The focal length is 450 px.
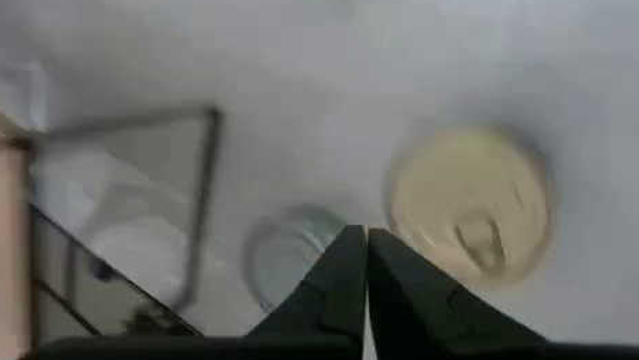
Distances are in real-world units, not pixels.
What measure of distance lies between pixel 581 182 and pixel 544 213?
4.4 centimetres

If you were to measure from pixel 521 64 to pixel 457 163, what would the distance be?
6.6 cm

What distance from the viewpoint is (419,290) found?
0.238 feet

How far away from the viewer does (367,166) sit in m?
0.30

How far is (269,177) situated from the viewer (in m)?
0.35

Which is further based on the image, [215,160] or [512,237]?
[215,160]

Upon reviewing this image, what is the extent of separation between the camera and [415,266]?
8.2 cm

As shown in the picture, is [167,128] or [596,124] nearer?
[596,124]

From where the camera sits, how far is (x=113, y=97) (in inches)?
16.66

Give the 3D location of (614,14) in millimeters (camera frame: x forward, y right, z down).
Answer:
(207, 141, -79)

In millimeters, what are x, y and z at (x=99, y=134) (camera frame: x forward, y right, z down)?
(453, -222, -46)

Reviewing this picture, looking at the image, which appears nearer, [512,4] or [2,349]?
[512,4]

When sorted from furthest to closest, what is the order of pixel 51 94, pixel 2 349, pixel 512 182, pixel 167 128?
pixel 51 94 > pixel 167 128 > pixel 2 349 > pixel 512 182

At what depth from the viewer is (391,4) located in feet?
0.85

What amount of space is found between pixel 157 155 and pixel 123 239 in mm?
127

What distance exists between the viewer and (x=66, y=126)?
1.581ft

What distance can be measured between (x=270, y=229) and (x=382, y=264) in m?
0.24

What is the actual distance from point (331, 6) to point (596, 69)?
0.511 ft

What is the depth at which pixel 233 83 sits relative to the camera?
34.1cm

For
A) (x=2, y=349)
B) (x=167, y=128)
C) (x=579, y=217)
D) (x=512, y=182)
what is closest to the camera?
(x=512, y=182)

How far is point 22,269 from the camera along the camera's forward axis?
273 millimetres

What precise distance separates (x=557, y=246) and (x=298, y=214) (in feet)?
0.53

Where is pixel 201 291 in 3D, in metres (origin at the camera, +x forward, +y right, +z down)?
(0.434, -0.113, 0.107)
